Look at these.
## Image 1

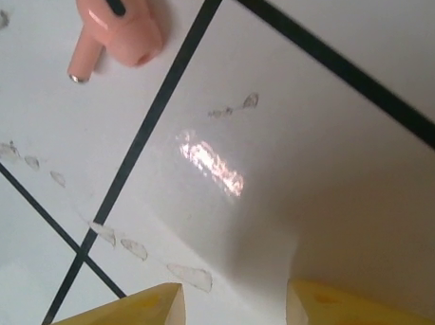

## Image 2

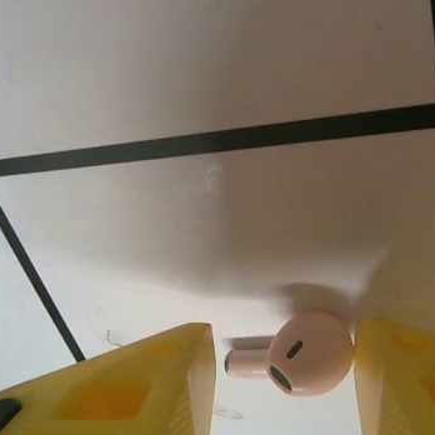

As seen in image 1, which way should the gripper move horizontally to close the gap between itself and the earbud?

Left

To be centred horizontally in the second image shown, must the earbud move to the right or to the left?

Left

